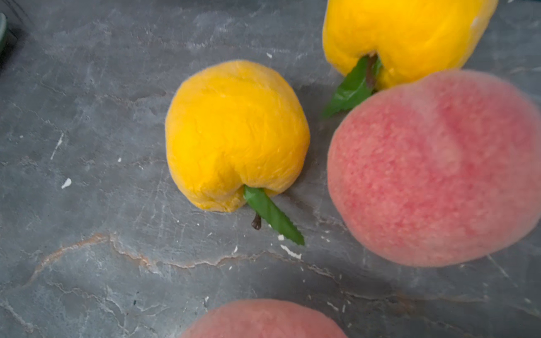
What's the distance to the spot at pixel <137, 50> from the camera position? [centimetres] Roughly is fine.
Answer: 27
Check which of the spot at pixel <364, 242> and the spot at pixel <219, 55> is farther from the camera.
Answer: spot at pixel <219, 55>
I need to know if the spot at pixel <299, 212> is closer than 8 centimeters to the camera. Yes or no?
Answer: No
